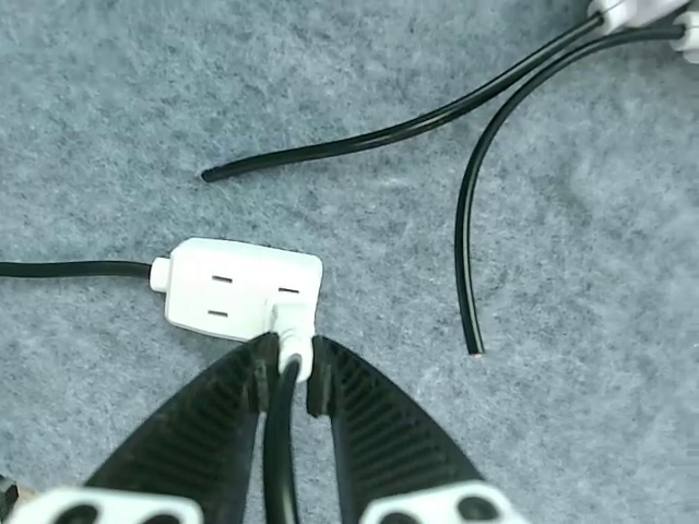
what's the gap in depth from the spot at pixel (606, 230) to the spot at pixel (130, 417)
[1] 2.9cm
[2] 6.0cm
1

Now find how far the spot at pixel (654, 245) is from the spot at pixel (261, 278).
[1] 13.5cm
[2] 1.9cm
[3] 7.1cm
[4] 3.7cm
1

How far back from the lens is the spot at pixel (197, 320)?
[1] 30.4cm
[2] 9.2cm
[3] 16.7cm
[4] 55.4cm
3

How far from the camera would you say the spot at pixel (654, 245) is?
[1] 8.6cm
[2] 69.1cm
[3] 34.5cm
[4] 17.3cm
4

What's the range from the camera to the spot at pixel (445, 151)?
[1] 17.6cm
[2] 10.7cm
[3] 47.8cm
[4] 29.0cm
1

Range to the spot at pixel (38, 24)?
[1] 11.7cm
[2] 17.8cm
2

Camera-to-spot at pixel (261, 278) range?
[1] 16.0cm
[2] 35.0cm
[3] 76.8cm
1

